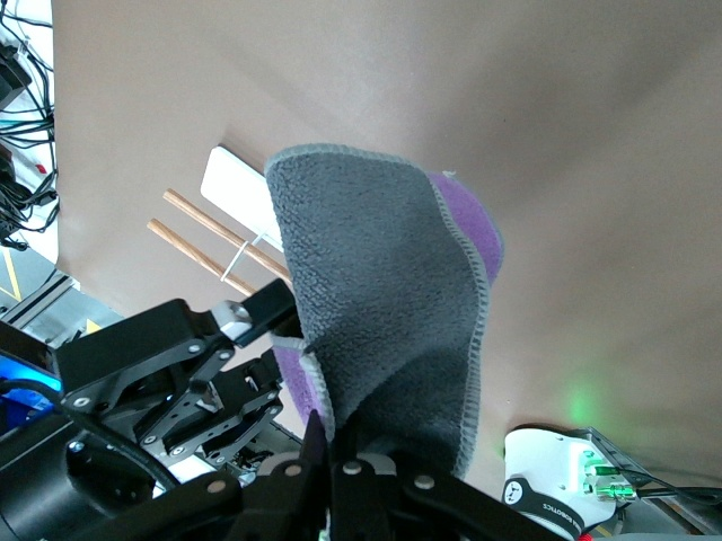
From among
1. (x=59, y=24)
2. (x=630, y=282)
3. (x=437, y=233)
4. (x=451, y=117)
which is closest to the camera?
(x=437, y=233)

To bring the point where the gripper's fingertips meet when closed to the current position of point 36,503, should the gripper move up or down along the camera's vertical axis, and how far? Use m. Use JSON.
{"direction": "down", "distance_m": 0.077}

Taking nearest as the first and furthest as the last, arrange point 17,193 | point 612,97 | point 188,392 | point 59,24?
1. point 188,392
2. point 612,97
3. point 59,24
4. point 17,193

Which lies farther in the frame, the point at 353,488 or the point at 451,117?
the point at 451,117

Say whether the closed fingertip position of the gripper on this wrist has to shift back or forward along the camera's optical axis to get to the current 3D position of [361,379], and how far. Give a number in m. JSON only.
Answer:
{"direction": "back", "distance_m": 0.021}

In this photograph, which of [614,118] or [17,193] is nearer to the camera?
[614,118]

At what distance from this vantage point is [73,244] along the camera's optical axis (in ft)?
3.156

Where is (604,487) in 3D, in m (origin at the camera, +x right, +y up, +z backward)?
(0.403, -0.361, -0.724)

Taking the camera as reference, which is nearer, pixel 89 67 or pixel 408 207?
pixel 408 207

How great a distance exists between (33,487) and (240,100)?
1.455 feet

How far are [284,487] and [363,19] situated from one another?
0.430 m

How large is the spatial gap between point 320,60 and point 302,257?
1.266ft

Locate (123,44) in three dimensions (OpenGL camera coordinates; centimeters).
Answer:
(-30.7, 29.1, -55.2)

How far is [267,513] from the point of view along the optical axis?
92 millimetres

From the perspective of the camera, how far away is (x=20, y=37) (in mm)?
606

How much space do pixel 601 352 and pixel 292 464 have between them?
57.1 centimetres

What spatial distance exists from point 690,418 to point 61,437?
0.730m

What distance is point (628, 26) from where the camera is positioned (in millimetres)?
344

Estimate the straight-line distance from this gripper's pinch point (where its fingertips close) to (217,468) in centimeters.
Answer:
25.8

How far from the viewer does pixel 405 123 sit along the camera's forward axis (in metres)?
0.472

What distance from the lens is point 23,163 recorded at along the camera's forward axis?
0.817m

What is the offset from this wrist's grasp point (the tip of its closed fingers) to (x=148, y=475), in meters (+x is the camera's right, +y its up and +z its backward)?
(-0.136, -0.079, -0.131)

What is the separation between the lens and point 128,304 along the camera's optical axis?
1.062 m

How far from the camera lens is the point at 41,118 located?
701 millimetres

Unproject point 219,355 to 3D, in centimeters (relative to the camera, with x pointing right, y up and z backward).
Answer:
(-9.1, -5.3, -27.5)

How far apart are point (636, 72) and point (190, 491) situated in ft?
1.419

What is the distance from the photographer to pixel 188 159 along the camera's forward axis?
641 mm
